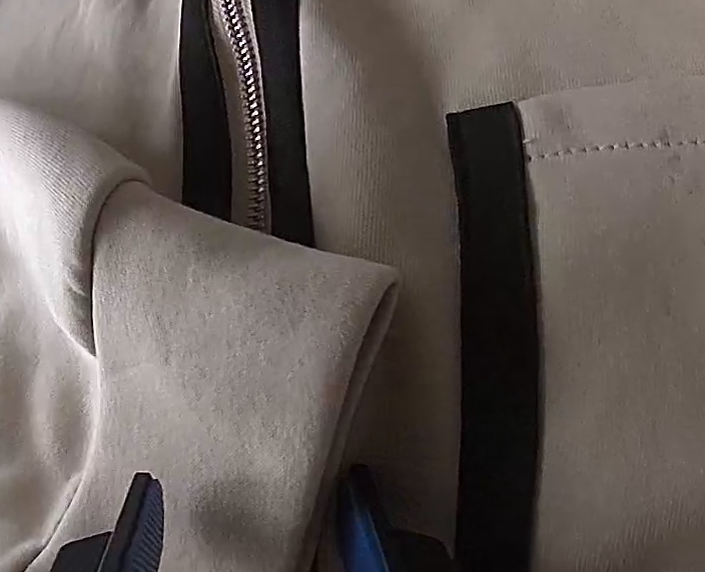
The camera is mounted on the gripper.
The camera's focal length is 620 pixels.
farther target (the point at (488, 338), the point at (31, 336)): the point at (31, 336)
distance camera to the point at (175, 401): 13 centimetres
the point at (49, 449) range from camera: 16 centimetres
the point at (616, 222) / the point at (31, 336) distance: 16 centimetres
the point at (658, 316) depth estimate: 10 centimetres
